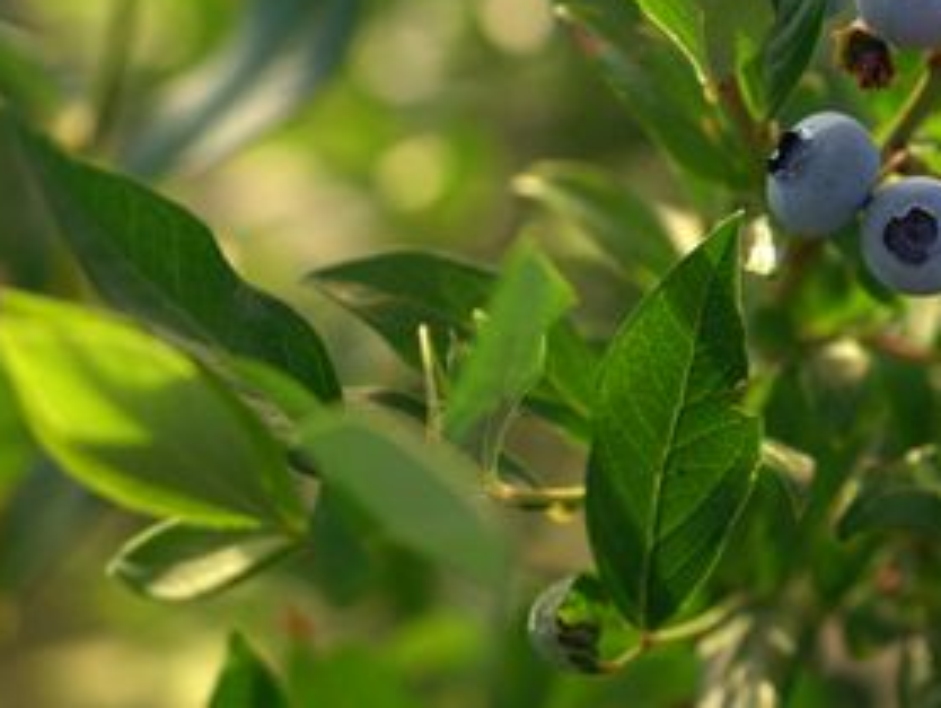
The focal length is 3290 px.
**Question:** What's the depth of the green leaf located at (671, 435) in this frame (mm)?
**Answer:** 348 mm

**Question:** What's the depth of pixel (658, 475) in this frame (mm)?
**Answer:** 351 mm

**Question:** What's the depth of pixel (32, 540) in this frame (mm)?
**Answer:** 488 mm

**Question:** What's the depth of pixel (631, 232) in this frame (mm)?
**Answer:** 403 mm

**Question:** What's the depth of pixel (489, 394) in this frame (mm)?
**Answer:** 335 mm

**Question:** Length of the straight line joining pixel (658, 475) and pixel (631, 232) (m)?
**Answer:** 0.06 m

